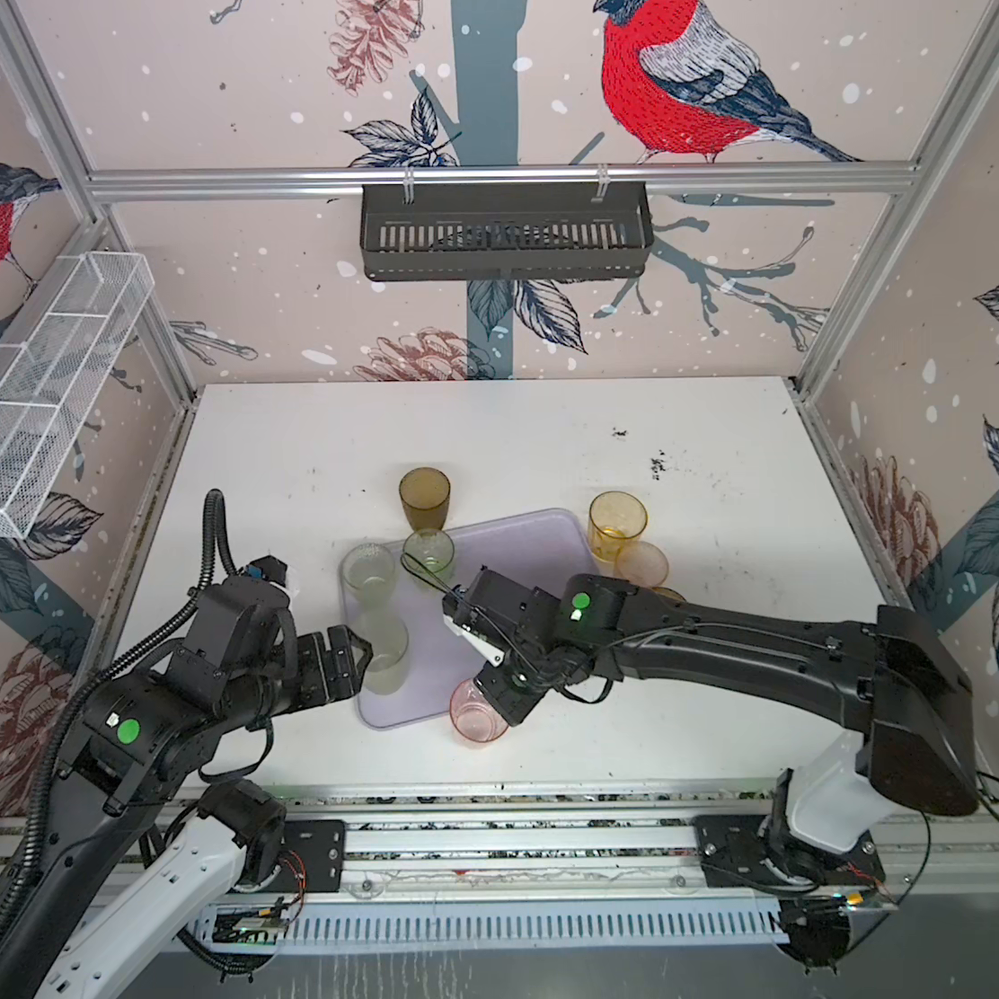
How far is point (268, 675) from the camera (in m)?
0.566
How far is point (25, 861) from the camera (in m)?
0.409
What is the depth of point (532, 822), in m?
0.776
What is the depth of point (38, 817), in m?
0.423
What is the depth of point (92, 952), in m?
0.508
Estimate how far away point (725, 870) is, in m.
0.727
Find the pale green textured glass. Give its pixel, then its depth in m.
(371, 570), 0.930 m
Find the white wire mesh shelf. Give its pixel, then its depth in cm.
(11, 454), 73.6 cm
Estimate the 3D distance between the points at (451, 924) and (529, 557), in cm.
46.0
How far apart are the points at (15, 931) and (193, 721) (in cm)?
14.7
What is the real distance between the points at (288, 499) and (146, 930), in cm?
62.0
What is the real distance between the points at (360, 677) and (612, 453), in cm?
66.4
